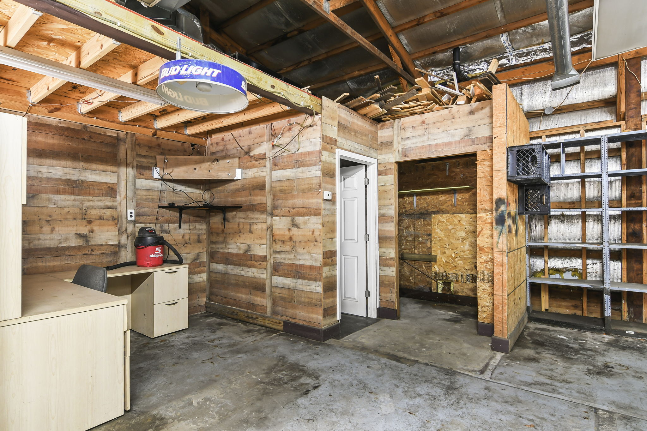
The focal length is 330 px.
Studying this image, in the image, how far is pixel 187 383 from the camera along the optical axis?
2.63m

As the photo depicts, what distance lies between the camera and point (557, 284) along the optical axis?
4.15m

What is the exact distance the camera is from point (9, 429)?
172 centimetres

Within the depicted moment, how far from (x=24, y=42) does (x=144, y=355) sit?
107 inches

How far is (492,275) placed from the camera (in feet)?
11.8

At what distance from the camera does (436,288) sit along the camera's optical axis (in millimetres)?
5465

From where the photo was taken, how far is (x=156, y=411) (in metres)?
2.24

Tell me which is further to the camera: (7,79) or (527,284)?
(527,284)

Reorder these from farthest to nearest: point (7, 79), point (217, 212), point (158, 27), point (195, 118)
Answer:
point (217, 212) → point (195, 118) → point (7, 79) → point (158, 27)

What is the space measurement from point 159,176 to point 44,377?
2.87 meters

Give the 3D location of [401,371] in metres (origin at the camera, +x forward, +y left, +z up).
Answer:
(2.84, -0.67, -1.36)

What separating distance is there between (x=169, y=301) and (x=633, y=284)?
553 cm

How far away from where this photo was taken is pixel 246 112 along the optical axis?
3633 millimetres

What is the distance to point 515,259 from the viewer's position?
3.67 metres

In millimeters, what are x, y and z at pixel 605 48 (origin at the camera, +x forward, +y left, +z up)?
(2863, -2477, 1469)

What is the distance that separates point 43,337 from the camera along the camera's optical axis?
6.07ft

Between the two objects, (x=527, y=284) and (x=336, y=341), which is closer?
(x=336, y=341)

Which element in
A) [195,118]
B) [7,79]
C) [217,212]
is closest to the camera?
[7,79]

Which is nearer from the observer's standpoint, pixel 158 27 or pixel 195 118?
pixel 158 27

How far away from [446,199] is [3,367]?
17.6 feet

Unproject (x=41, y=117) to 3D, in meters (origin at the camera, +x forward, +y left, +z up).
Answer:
(3.39, 2.93, 1.02)

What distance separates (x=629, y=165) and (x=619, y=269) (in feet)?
4.35

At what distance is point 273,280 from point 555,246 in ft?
12.4
